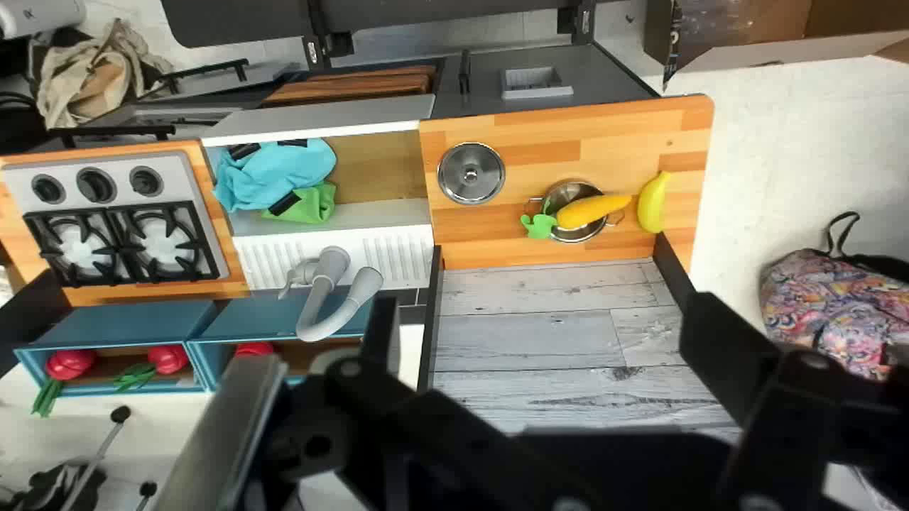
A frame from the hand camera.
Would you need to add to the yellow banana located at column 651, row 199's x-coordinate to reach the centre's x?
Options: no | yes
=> no
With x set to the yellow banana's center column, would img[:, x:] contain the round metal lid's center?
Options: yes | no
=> no
